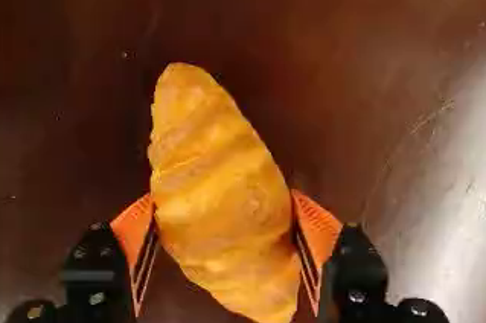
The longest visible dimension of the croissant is five inches.
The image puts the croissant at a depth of six inches.
